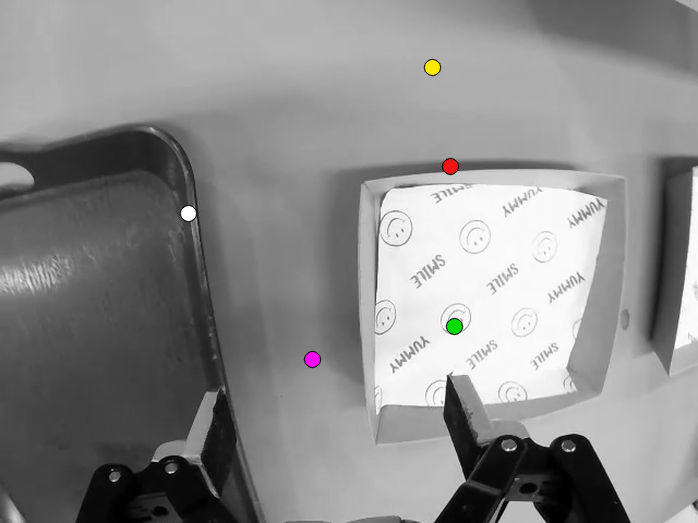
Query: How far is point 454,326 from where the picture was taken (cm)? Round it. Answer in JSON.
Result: {"result_cm": 21}
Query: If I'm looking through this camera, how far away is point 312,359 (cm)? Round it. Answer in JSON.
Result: {"result_cm": 20}
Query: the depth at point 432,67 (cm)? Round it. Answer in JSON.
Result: {"result_cm": 18}
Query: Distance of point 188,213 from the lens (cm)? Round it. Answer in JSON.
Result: {"result_cm": 17}
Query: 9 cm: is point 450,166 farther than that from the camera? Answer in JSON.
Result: {"result": true}
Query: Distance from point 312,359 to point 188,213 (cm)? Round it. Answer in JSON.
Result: {"result_cm": 10}
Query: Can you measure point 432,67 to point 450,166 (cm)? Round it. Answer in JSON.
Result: {"result_cm": 5}
